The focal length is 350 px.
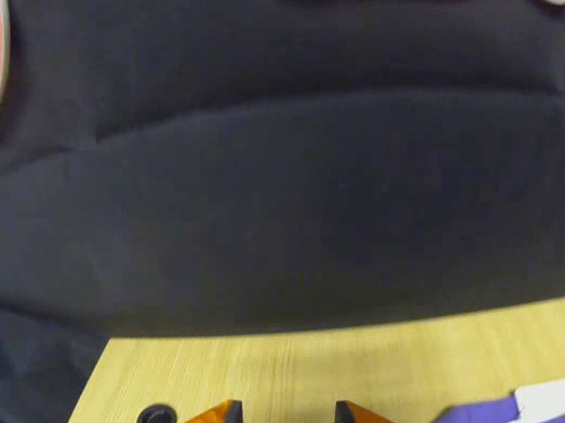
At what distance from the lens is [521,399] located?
250mm

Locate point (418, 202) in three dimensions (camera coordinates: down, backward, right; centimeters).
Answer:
(-1.1, -25.7, 10.6)

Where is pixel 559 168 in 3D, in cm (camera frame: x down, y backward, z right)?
(-5.4, -22.1, 22.9)

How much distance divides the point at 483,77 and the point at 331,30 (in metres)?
0.105

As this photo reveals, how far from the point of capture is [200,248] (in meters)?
0.301

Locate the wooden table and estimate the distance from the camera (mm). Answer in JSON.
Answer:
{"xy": [416, 359], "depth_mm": 347}

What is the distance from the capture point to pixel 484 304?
0.333m

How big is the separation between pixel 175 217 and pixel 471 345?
0.368 metres

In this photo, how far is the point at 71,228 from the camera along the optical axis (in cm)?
28.7

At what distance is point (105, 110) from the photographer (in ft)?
0.698

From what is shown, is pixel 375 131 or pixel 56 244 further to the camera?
pixel 56 244

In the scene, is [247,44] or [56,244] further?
[56,244]

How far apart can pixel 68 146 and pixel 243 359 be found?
1.133 feet

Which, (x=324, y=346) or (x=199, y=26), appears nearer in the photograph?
(x=199, y=26)

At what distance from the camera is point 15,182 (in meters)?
0.251

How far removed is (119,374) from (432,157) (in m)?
0.490

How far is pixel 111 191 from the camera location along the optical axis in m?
0.262

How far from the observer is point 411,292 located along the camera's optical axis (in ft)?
1.052
